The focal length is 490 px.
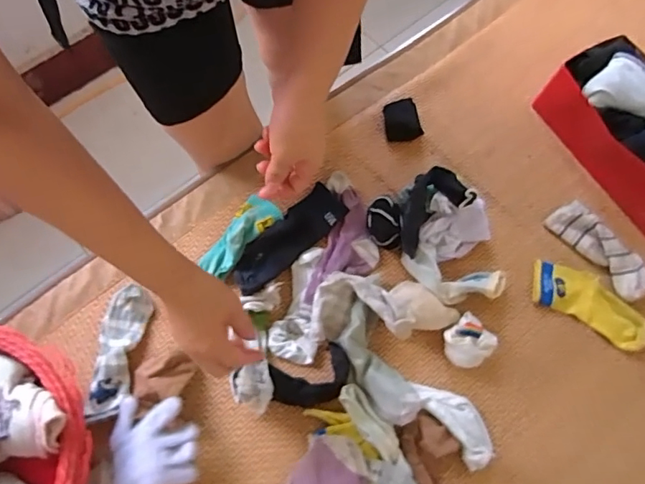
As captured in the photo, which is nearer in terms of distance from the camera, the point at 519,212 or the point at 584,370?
the point at 584,370

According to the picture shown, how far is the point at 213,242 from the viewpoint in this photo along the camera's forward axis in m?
0.69

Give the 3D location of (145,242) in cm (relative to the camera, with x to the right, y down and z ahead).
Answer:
(-16.0, 0.0, 43.2)

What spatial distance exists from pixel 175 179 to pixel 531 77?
948mm

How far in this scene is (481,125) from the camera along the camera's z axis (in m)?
0.80

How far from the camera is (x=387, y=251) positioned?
2.307 ft

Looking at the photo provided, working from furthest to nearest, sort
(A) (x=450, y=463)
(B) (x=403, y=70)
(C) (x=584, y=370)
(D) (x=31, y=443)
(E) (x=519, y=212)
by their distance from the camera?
(B) (x=403, y=70)
(E) (x=519, y=212)
(C) (x=584, y=370)
(A) (x=450, y=463)
(D) (x=31, y=443)

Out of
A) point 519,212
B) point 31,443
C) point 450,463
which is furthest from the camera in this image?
point 519,212

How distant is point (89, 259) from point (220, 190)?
0.20 m

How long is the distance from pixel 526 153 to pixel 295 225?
0.38 meters

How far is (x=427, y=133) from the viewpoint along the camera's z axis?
0.78 metres

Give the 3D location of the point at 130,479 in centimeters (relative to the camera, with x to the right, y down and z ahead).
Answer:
(-20.2, 24.9, 50.5)

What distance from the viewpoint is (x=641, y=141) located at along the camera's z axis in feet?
2.32

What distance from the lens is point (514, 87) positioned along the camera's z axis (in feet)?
2.76

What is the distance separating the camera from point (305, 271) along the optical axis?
2.217 feet

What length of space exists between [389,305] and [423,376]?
108mm

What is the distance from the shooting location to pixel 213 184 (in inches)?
28.04

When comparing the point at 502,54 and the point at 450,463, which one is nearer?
the point at 450,463

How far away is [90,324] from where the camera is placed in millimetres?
622

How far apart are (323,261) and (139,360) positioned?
271mm

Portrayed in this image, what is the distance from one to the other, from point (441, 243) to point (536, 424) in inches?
9.92

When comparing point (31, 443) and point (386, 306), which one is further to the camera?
point (386, 306)

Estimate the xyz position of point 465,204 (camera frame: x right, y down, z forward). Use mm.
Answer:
(192, -51, 684)
